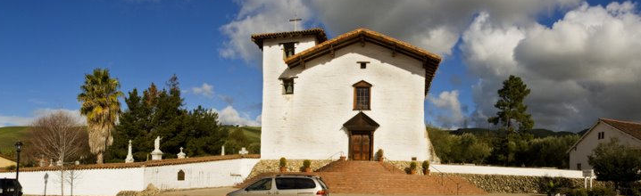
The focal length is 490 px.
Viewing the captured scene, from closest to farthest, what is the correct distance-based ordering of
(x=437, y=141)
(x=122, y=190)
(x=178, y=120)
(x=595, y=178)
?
1. (x=122, y=190)
2. (x=595, y=178)
3. (x=178, y=120)
4. (x=437, y=141)

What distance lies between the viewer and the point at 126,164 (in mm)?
26154

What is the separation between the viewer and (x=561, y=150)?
5597 centimetres

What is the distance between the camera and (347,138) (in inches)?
1384

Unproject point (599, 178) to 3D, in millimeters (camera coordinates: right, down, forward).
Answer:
(17944, 5190, 31174)

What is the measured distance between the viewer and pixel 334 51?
36682 mm

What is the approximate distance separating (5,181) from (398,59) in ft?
83.5

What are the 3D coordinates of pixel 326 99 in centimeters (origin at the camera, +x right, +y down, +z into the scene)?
(44, 9, 3616)

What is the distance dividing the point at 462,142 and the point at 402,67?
36.7 meters

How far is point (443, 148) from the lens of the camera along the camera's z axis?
6645 cm

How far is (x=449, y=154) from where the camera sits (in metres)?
68.8

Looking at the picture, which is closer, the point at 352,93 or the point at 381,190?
the point at 381,190

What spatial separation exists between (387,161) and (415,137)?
2.82 metres

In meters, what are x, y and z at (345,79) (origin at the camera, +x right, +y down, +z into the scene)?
(1.89, -1.36, 36.28)

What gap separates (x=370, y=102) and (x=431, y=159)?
6302 mm

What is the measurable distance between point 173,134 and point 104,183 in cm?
1872

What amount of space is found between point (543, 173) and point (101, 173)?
94.9ft

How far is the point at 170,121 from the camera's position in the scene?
148 feet

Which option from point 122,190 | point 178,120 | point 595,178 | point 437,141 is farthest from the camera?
point 437,141

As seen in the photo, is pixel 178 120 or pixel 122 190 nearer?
pixel 122 190

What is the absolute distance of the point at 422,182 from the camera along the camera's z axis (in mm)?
29307

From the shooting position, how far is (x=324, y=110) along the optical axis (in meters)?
36.0

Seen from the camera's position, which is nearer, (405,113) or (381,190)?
(381,190)
